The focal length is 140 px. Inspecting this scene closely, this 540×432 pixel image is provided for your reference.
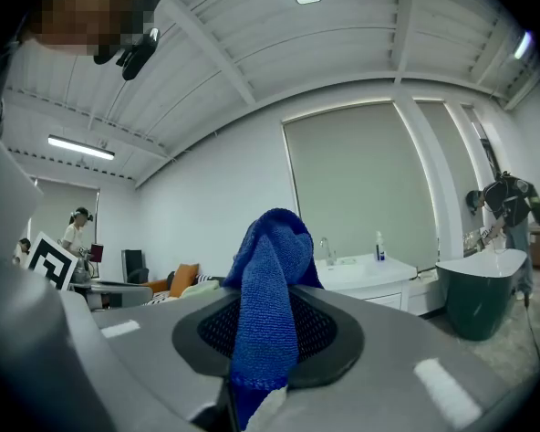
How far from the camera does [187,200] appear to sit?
197.3cm

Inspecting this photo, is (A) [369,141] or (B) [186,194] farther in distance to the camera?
(B) [186,194]

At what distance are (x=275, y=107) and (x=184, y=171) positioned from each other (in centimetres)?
176.9

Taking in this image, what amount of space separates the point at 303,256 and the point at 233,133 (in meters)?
2.122

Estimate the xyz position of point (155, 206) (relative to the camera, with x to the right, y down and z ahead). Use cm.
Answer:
(-240.0, -18.4, 239.9)

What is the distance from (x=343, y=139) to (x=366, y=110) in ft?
1.842

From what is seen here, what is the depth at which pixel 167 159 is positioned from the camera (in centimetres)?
215.3

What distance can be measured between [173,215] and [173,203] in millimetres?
213

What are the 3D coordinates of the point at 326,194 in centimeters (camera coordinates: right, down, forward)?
(59.4, -23.1, 138.5)

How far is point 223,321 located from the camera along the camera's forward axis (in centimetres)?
6.4

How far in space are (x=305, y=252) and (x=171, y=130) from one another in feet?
8.845

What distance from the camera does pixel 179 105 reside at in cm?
135.0

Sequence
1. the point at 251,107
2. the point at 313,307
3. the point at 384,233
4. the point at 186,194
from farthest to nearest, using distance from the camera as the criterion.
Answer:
the point at 186,194 > the point at 251,107 > the point at 384,233 > the point at 313,307

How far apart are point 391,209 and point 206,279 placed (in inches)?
89.04

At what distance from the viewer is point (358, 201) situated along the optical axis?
1255 mm

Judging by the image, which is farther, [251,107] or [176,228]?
[176,228]

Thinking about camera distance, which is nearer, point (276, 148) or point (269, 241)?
point (269, 241)

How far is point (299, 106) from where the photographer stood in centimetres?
144.5

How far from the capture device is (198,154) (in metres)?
1.996

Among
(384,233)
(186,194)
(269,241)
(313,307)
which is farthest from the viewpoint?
(186,194)

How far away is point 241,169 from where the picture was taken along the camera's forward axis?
164.1 cm

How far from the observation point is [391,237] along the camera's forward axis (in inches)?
43.32

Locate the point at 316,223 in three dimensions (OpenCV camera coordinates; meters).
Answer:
(0.484, 0.078, 1.402)
